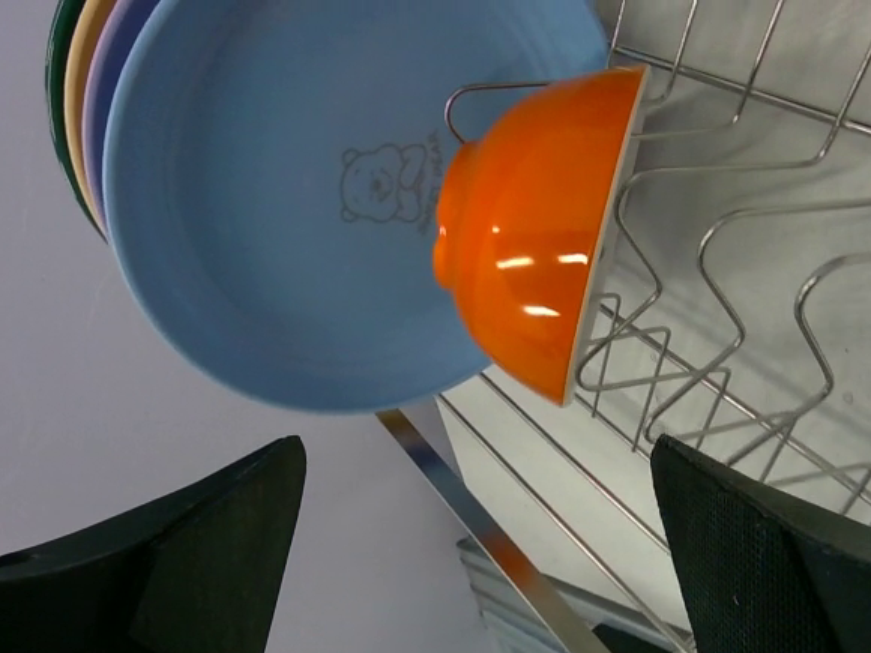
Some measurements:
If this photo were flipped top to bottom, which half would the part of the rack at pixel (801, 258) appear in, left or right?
right

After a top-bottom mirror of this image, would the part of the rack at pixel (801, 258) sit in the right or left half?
right

